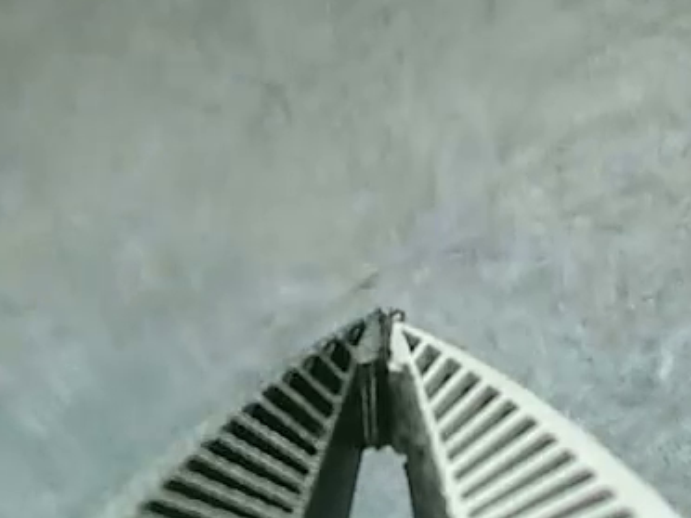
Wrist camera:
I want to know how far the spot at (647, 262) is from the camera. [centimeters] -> 21.4 centimeters.
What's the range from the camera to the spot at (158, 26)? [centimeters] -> 35.5 centimeters.
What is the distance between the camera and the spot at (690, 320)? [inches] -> 8.0 inches.
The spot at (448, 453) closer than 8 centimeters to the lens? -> No.
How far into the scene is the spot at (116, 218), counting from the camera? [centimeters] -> 30.9 centimeters.
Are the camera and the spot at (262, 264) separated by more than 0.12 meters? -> Yes.
